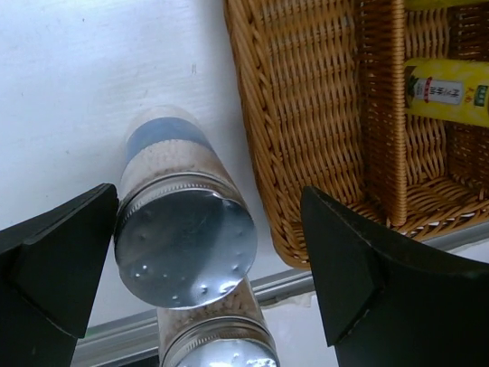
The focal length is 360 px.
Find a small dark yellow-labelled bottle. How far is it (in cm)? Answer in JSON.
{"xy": [453, 90], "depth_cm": 22.0}
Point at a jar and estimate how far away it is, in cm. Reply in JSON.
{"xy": [185, 235], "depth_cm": 12.8}
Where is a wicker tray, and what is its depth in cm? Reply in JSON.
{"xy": [324, 34], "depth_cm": 26.8}
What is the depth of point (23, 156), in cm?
25.9
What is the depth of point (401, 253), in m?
0.08
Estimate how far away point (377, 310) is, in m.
0.07
